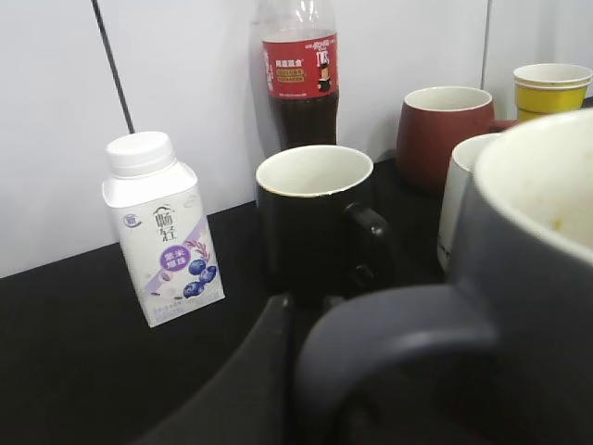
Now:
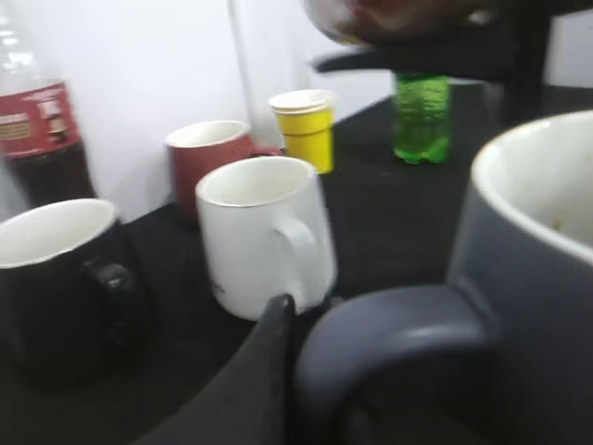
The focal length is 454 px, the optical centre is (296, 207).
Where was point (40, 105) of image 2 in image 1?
[318, 53]
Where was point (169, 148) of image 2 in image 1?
[405, 107]
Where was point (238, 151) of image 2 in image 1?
[481, 122]
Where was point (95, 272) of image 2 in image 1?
[356, 214]
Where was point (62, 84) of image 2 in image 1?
[335, 36]
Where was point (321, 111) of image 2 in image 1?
[576, 90]
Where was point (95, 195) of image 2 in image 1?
[336, 142]
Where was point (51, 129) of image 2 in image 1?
[321, 77]
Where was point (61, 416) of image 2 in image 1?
[303, 327]
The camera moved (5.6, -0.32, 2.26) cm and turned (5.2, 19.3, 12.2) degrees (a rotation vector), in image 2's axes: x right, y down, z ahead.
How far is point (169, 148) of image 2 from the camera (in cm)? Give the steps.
In image 1: (405, 107)
Lens distortion: small
Corrected for the turn = (405, 107) rotated by (-5.2, -19.3, -12.2) degrees = (232, 147)
Disparity in x = 232 - 169 = 63 px
Pixels from centre = 232 - 296 = -64 px
Depth = (focal length * move right - pixels from centre * move ahead) / disparity = (454 * 5.6 - (-64) * 2.26) / 63 = (2542.4 - (-144.64)) / 63 = 2687.04 / 63 = 42.7 cm
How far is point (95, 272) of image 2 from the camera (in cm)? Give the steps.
In image 1: (356, 214)
Lens distortion: small
Corrected for the turn = (356, 214) rotated by (-5.2, -19.3, -12.2) degrees = (207, 259)
Disparity in x = 207 - 95 = 112 px
Pixels from centre = 207 - 296 = -89 px
Depth = (focal length * move right - pixels from centre * move ahead) / disparity = (454 * 5.6 - (-89) * 2.26) / 112 = (2542.4 - (-201.14)) / 112 = 2743.54 / 112 = 24.5 cm
